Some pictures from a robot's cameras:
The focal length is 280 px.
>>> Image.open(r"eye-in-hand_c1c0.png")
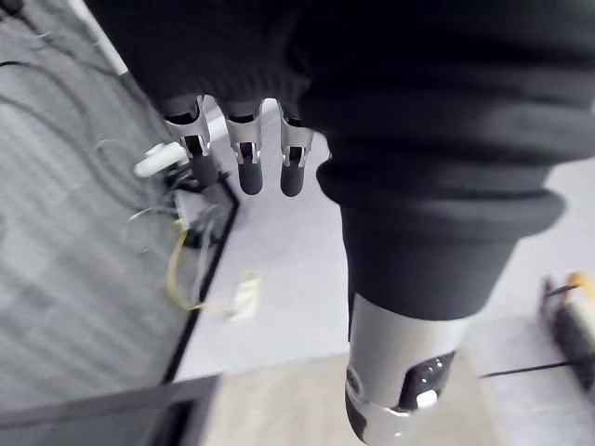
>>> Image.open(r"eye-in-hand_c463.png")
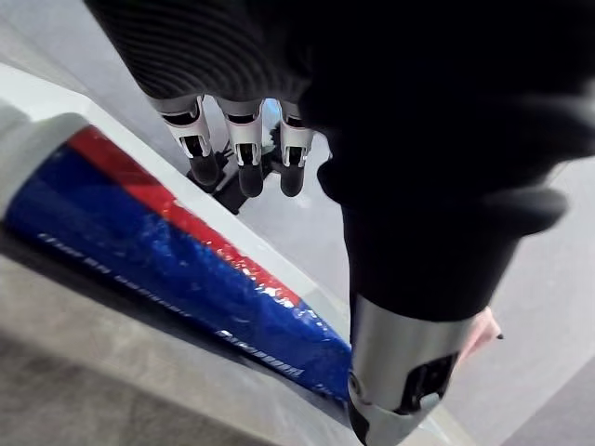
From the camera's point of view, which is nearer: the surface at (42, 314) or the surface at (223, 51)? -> surface at (223, 51)
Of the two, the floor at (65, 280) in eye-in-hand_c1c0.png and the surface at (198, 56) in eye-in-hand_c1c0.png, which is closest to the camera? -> surface at (198, 56) in eye-in-hand_c1c0.png
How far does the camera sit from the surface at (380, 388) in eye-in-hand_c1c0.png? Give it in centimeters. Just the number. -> 8.6
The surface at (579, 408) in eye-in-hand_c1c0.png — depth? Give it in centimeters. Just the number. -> 46.6
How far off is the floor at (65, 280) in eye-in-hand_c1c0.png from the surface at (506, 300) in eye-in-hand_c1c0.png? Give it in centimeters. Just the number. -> 115.2
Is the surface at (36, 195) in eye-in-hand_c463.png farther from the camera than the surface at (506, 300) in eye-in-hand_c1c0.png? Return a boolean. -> false
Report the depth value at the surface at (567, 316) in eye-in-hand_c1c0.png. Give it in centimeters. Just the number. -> 53.0
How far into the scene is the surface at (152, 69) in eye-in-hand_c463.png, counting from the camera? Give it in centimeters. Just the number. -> 7.8
